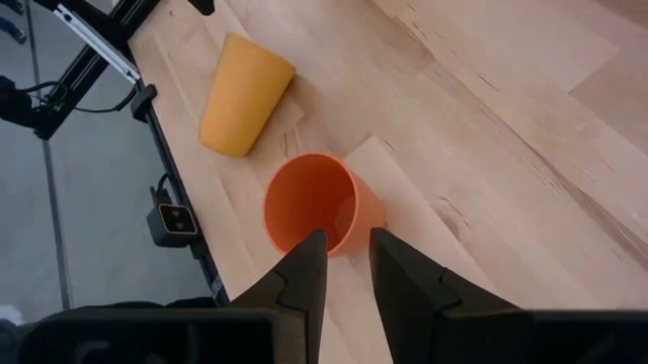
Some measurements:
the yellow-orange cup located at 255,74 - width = 3 inches
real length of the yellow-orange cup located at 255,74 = 5 inches
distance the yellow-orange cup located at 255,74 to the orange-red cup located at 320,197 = 6 inches
